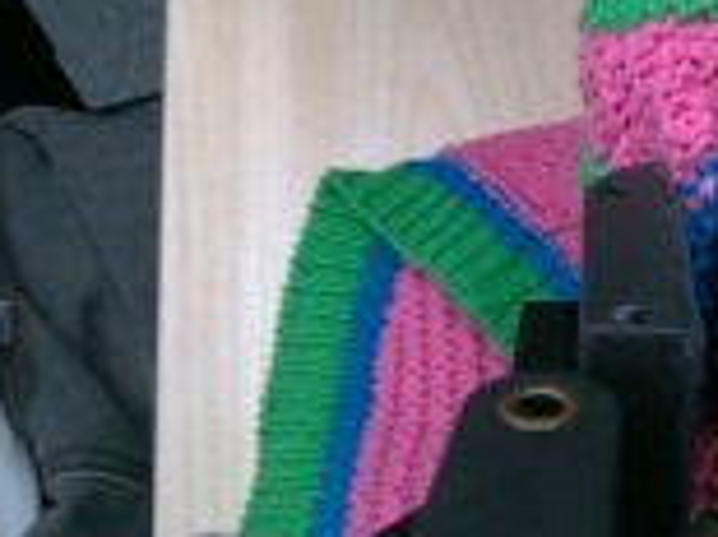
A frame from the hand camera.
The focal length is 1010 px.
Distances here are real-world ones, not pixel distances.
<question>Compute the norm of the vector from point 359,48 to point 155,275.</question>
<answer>13 cm.</answer>
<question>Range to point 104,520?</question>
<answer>33 cm.</answer>
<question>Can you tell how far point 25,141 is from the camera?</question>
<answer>40 cm.</answer>
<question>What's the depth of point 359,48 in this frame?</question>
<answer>26 cm.</answer>
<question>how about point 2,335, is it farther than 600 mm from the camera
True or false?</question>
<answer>False.</answer>
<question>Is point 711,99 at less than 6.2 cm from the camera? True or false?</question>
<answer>False.</answer>
